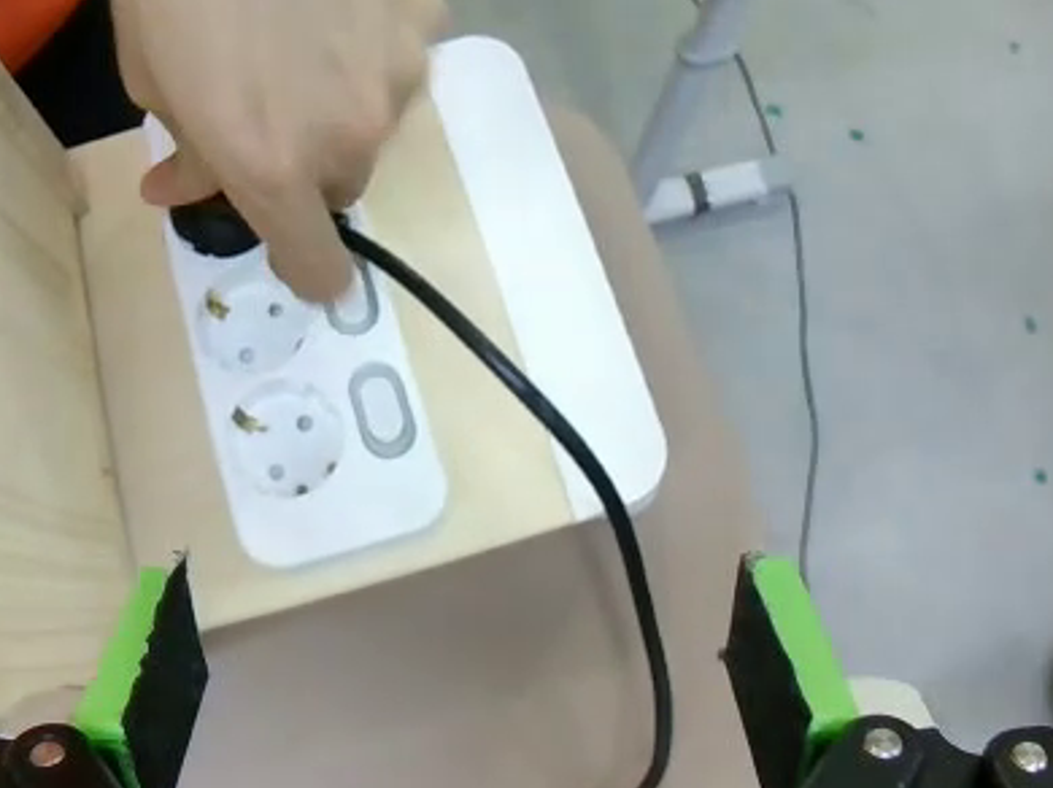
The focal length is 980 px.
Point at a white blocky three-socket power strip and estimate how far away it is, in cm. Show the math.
Pixel: (325, 452)
Opposite edges: (204, 402), (406, 351)
Size in pixels = √((406 − 204)² + (402 − 351)²) = 208 px
Physical size ≈ 6.8 cm
Depth = focal length × physical size / size in pixels = 980 × 6.8 / 208 = 32.0 cm
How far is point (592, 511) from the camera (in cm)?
33.8
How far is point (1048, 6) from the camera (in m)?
1.57
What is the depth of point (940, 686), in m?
1.19
